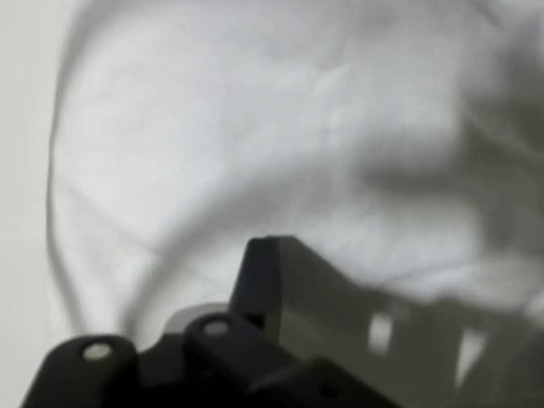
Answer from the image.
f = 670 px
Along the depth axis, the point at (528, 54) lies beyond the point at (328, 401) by 5.5 centimeters.
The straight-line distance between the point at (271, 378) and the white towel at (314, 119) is 7.8 centimeters.
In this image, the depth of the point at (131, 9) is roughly 16.5 centimeters.
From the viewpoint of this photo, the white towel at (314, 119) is 16.0 centimeters away.
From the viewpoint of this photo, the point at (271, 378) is 9.7 centimeters away.
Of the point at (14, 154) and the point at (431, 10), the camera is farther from the point at (14, 154).
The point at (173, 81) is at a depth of 16.7 centimeters.
